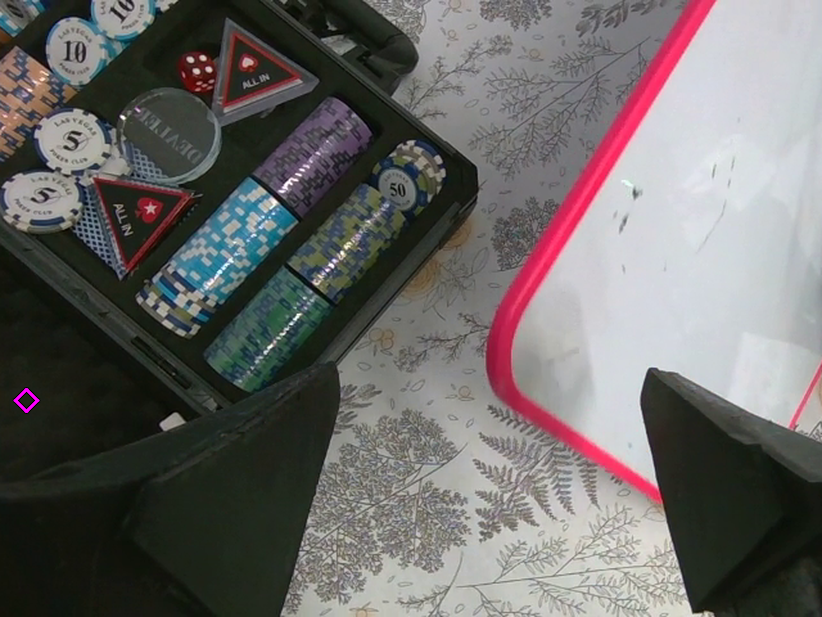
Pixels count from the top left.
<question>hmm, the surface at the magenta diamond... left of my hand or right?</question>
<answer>left</answer>
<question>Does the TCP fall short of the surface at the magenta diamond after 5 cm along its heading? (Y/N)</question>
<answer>Y.</answer>
